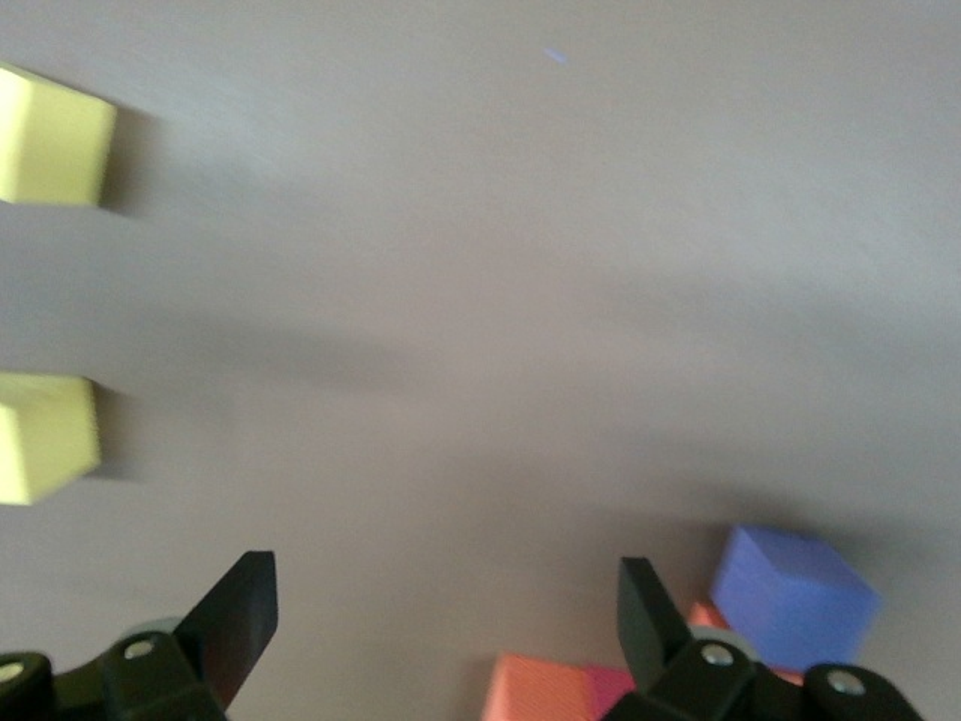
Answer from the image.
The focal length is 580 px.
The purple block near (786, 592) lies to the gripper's right.
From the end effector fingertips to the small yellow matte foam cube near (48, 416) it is 29.9 cm.
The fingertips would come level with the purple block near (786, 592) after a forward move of 15.4 cm.
